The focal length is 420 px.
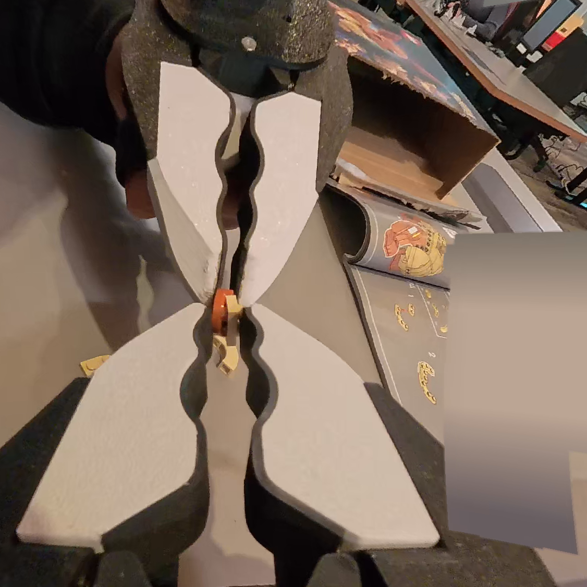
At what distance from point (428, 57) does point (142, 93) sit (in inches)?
23.54

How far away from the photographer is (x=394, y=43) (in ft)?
1.935

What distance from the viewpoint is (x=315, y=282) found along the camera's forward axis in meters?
0.318

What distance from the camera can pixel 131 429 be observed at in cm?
7.5

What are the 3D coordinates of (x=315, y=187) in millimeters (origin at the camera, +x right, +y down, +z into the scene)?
(6, -39, 167)

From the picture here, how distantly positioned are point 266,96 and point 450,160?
1.466 feet

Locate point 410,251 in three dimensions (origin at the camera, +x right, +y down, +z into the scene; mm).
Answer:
(85, -29, 348)

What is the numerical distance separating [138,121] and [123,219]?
126 millimetres

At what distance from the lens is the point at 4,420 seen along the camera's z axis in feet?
0.492

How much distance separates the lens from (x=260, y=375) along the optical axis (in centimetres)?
9.8

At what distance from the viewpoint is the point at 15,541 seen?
5.3 centimetres

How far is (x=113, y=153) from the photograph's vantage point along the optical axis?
0.978 ft

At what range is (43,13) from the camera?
23.9cm

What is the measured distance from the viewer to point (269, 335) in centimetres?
11.1

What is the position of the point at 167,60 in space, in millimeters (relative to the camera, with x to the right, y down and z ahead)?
(-49, -85, 161)
